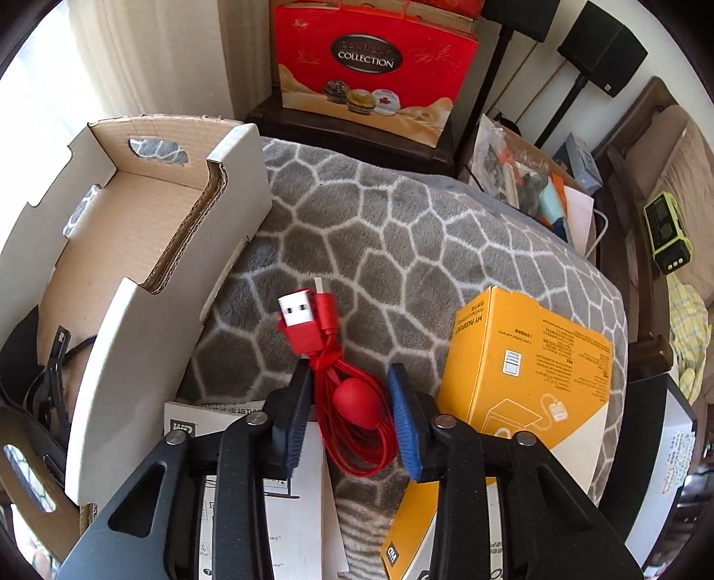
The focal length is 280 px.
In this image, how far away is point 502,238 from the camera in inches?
6.57

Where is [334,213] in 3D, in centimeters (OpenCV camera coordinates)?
(-0.9, -4.9, 15.7)

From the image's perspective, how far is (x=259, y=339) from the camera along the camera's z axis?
0.425ft

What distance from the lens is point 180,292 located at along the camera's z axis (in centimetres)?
9.4

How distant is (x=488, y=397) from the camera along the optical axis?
9.1 centimetres

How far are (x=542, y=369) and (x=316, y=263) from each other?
0.407 ft

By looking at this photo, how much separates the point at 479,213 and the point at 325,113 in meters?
0.431

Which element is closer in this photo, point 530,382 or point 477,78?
point 530,382

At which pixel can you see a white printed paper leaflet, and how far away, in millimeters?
[286, 491], 97 millimeters

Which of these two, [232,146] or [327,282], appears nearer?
[232,146]

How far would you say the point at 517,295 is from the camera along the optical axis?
108 millimetres

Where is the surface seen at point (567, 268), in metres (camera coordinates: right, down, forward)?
(0.174, -0.023, 0.169)

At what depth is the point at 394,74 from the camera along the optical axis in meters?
0.334

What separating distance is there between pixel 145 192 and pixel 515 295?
0.242 m

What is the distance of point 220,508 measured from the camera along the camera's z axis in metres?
0.042

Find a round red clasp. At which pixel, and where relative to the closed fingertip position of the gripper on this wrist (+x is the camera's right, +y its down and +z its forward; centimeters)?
(353, 402), offset (0.0, 0.4, -3.0)

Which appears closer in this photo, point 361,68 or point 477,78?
point 361,68

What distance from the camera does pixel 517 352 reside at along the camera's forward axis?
98 mm

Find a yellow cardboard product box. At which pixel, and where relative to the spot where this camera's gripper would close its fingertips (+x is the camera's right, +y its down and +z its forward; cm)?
[531,357], offset (7.7, -1.0, -3.2)

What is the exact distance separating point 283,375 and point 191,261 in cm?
6.7
